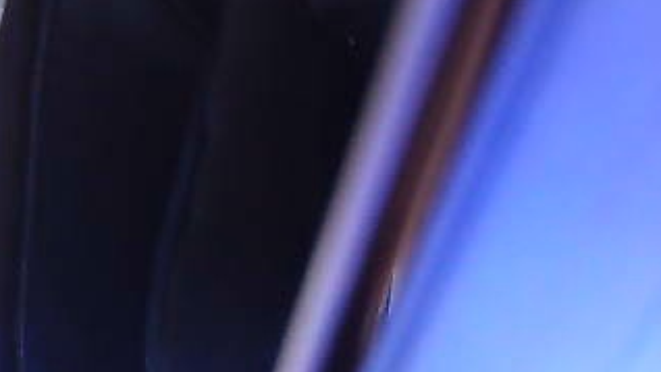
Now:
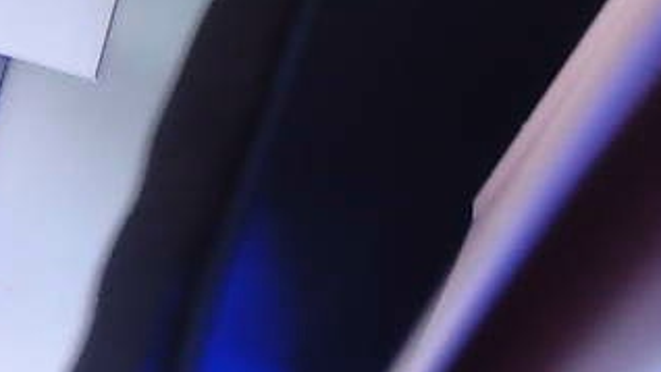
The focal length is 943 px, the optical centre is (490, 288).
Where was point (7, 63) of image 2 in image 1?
out of view
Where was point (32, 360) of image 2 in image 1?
out of view
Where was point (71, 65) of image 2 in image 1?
out of view
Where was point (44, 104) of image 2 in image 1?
out of view
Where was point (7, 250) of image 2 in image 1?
out of view
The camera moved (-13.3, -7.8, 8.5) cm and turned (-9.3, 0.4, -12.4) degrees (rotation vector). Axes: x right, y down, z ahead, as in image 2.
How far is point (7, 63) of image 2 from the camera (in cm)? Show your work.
Same point in image 1: out of view, so can't triangulate
Depth by eye ≈ 62.0 cm
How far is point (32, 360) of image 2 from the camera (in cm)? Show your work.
Same point in image 1: out of view, so can't triangulate
Depth by eye ≈ 60.8 cm
